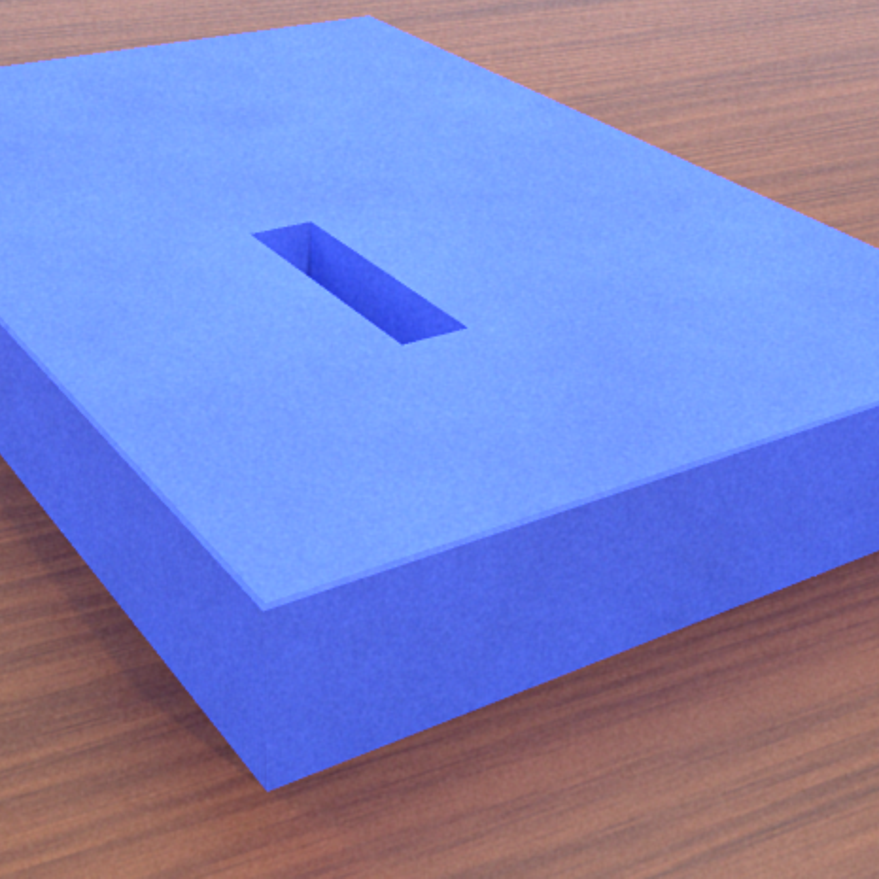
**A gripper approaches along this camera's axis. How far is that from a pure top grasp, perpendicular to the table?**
Approximately 60 deg.

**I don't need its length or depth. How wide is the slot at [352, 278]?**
Approximately 1.1 centimetres.

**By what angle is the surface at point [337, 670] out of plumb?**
Approximately 0 deg.

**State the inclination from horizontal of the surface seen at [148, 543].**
Approximately 90 deg.

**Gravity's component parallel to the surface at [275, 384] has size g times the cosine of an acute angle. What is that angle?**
Approximately 90 deg.

